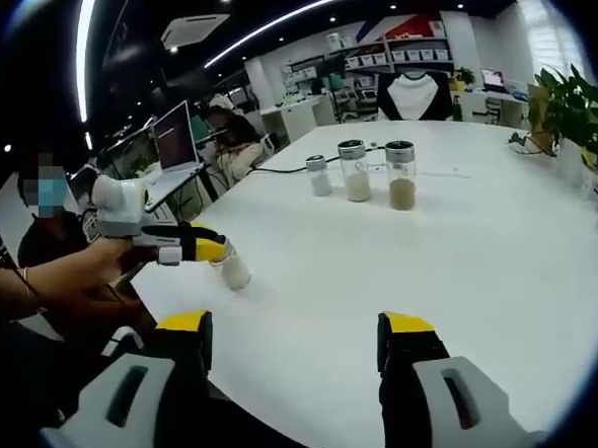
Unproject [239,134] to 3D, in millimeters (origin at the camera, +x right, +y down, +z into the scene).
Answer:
(-640, -970, 2106)

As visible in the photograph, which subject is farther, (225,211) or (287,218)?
(225,211)

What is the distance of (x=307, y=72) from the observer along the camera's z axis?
175.02 inches

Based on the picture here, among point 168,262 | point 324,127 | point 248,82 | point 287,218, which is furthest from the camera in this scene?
point 248,82

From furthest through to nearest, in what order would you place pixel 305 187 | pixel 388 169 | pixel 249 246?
pixel 305 187 > pixel 249 246 > pixel 388 169

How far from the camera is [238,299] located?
320 mm

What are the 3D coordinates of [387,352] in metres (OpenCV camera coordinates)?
(0.042, 0.060, 0.081)

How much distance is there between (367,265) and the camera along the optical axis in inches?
12.03

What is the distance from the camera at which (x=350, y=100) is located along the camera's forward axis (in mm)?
4057

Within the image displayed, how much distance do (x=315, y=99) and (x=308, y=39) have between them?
2422 mm

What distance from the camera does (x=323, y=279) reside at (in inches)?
12.19

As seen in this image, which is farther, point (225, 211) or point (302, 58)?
point (302, 58)

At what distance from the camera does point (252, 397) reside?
0.18 m

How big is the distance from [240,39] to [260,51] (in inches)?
50.54

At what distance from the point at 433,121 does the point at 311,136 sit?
0.64 m

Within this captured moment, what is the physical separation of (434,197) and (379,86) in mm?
998

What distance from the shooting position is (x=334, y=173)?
0.59 metres

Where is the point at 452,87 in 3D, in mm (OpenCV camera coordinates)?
(1892, -1638, 1687)

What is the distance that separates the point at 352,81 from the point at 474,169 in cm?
487.7

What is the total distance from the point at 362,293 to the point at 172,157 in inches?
32.74

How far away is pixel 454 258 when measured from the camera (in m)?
0.25

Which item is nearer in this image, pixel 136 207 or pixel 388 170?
pixel 136 207

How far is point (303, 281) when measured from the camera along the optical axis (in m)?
0.32
